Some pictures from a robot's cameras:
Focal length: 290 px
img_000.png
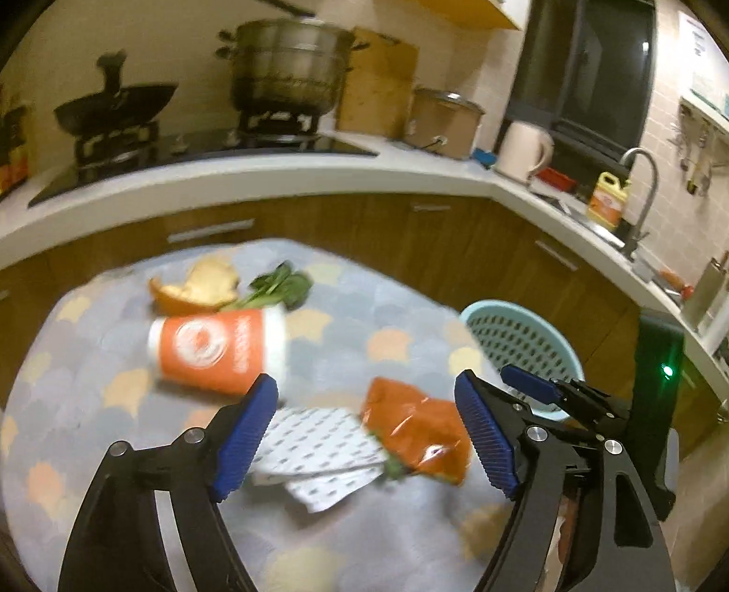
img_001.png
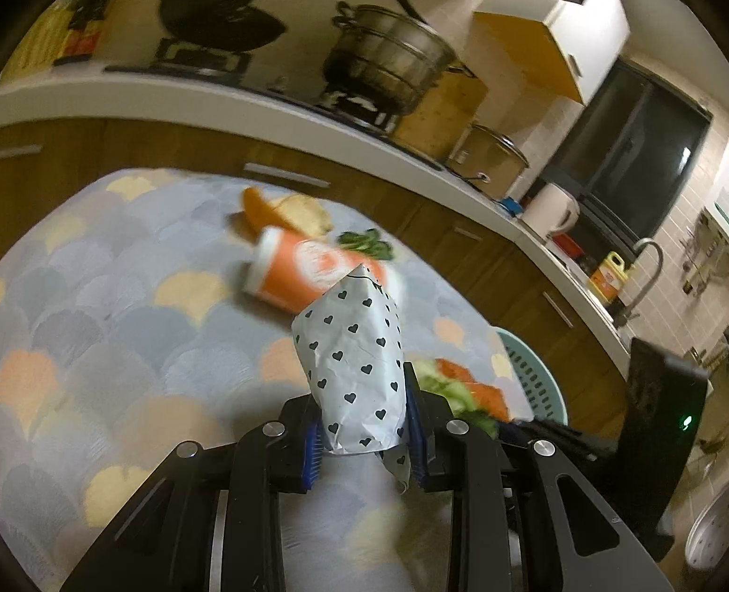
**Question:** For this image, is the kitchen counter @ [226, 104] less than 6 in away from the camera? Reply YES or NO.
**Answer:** NO

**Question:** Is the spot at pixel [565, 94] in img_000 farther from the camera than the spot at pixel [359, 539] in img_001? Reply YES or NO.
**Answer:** YES

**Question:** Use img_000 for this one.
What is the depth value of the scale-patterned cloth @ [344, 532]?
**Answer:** 6.1 in

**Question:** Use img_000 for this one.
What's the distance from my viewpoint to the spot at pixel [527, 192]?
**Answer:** 31.3 in

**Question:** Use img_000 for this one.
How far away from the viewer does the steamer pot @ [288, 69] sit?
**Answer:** 18.5 in

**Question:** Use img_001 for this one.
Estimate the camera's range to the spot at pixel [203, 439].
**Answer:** 4.9 in

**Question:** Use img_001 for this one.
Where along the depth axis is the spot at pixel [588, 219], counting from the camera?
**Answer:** 42.9 in

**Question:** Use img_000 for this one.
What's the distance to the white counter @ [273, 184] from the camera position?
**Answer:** 16.4 in

